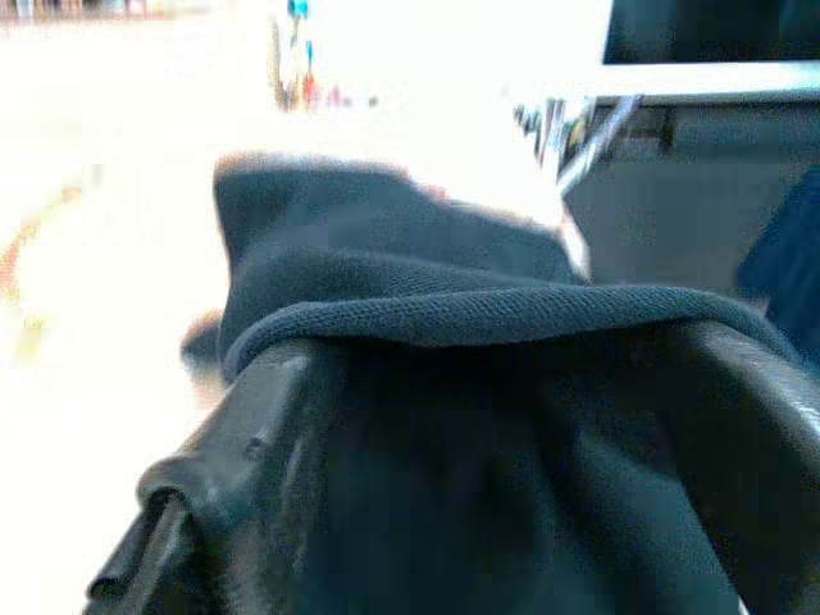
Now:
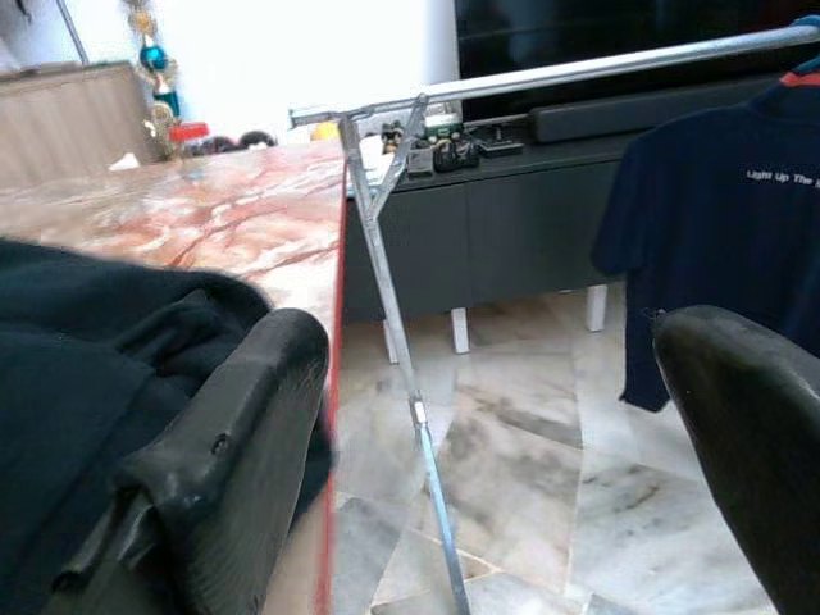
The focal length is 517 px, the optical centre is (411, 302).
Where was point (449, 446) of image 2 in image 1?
hidden
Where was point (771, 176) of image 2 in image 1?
out of view
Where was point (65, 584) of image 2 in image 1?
on the gripper
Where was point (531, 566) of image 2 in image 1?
hidden
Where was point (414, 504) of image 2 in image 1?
hidden
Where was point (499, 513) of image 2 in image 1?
hidden
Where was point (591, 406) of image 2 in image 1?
hidden
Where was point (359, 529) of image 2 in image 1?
hidden
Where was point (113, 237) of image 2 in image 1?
hidden
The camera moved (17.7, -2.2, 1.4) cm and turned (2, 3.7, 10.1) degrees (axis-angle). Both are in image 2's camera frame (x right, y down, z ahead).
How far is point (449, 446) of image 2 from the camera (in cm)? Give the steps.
Same point in image 1: hidden, so can't triangulate
Depth by eye ≈ 122.9 cm
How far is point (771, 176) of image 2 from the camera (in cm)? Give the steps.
Same point in image 1: out of view, so can't triangulate
Depth by eye ≈ 68.8 cm
